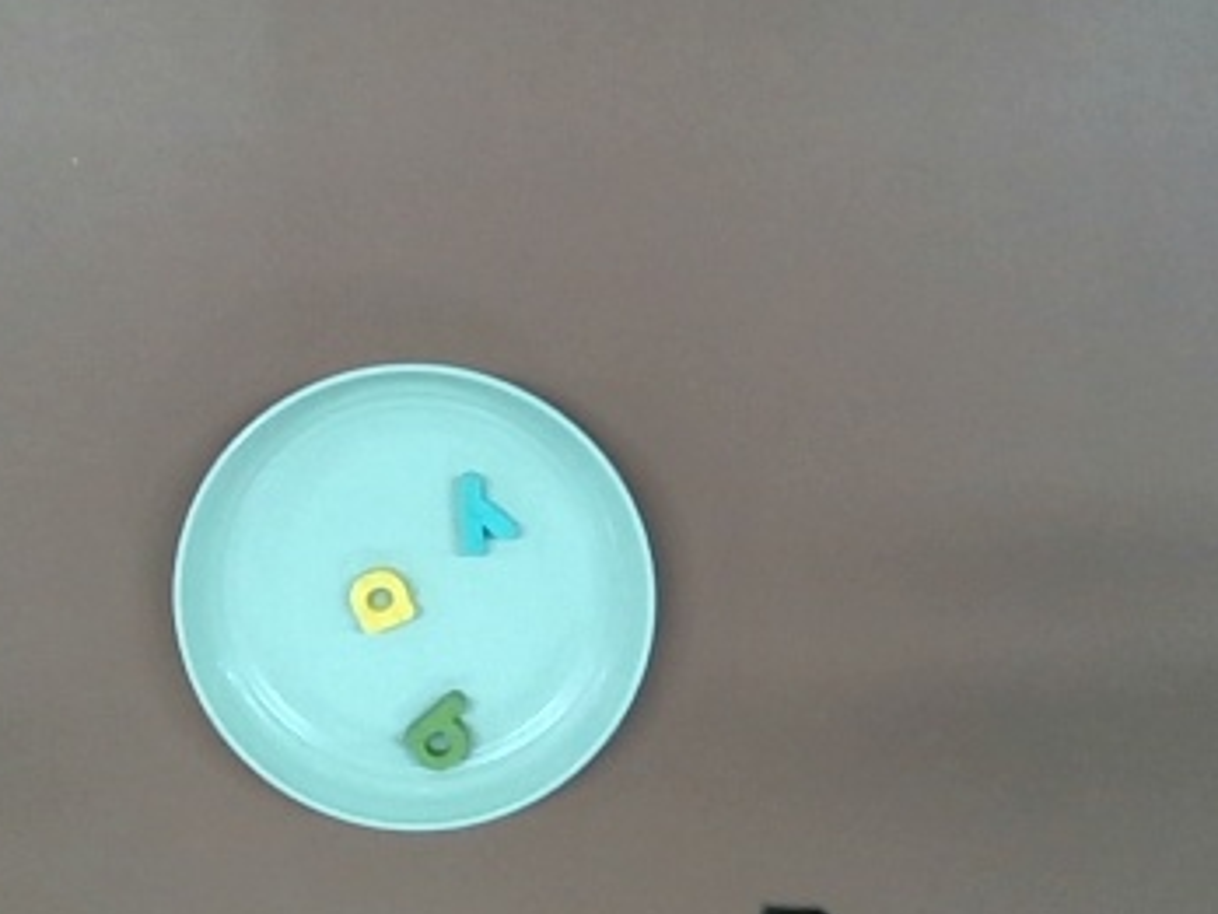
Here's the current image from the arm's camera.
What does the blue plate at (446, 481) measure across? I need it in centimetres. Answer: 19.7 centimetres
